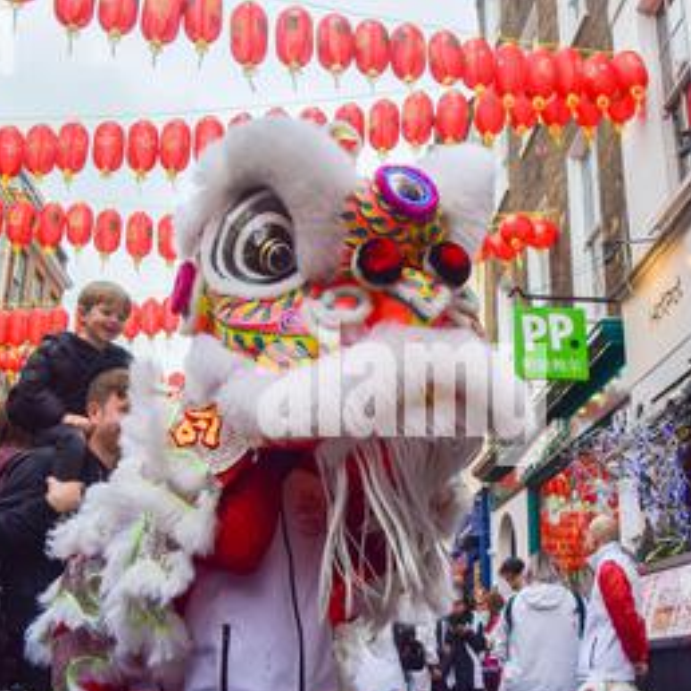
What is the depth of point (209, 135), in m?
7.355
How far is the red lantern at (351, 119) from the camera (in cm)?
730.9
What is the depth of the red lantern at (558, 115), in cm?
754.9
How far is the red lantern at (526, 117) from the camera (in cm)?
756.4
